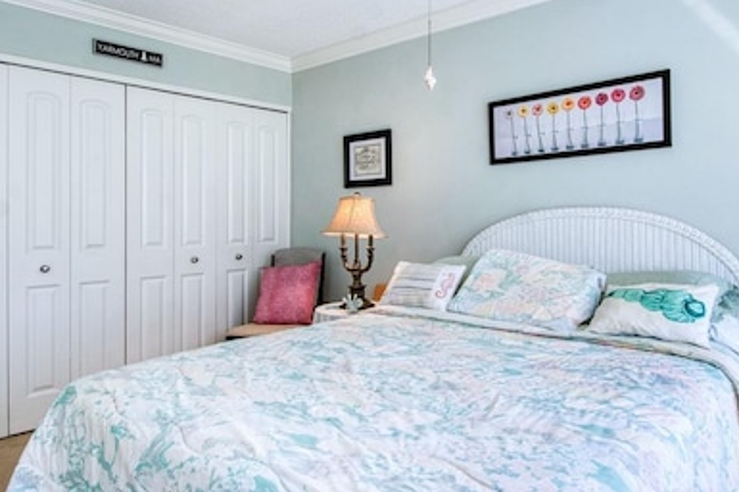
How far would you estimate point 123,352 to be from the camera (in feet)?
12.3

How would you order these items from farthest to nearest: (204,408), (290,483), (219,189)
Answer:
(219,189) > (204,408) > (290,483)

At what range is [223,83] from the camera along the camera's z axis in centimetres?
411

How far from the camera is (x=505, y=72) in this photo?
123 inches

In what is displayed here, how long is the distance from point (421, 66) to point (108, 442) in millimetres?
2811

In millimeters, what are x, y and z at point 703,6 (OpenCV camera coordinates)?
(1537, -1098, 2383)

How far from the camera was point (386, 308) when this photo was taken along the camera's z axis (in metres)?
2.95

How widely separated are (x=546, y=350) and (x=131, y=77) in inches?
121

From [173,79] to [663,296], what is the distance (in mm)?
3297

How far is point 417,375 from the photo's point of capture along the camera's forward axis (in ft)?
6.11

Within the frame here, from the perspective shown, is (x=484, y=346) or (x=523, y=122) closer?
(x=484, y=346)

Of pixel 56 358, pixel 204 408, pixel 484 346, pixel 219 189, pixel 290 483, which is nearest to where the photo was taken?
pixel 290 483

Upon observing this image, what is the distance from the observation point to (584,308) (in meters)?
2.40

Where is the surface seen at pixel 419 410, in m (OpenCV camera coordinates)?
(0.14, 0.43, 1.55)

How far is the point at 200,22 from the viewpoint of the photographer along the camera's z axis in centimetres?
362

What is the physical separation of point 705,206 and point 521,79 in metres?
1.19

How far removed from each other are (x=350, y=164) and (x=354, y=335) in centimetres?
188

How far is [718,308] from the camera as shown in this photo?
2207 millimetres

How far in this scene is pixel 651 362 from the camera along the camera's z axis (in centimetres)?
190

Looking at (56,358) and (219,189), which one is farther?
(219,189)

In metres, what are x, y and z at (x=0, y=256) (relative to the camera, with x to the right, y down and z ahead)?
(-2.01, 0.04, 3.24)

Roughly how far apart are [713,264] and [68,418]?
252cm

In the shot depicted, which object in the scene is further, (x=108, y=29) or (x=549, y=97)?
(x=108, y=29)
